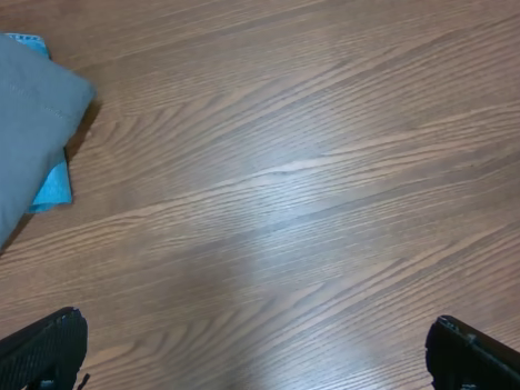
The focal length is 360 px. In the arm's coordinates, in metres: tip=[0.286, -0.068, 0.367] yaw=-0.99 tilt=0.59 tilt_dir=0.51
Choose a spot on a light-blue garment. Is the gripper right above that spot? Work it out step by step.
Light-blue garment: pixel (52, 190)
Going straight down, the gripper lands at: (244, 266)
Gap right in the picture ≈ -0.238 m
Gap up in the picture ≈ 0.091 m
Picture right, in the arm's axes = (cos(yaw), sin(yaw)) = (cos(-0.99), sin(-0.99)) = (0.549, -0.836)
Picture up, in the arm's axes = (-sin(yaw), cos(yaw)) = (0.836, 0.549)
Move = gap right × picture right + gap up × picture up = -0.238 × (0.549, -0.836) + 0.091 × (0.836, 0.549) = (-0.055, 0.249) m
Target = tip + move = (0.286, -0.068) + (-0.055, 0.249) = (0.231, 0.181) m
Distance to move = √((-0.055)² + 0.249²) = 0.255 m
Lined up (within 0.02 m)? 0.255 ≥ 0.02, so no
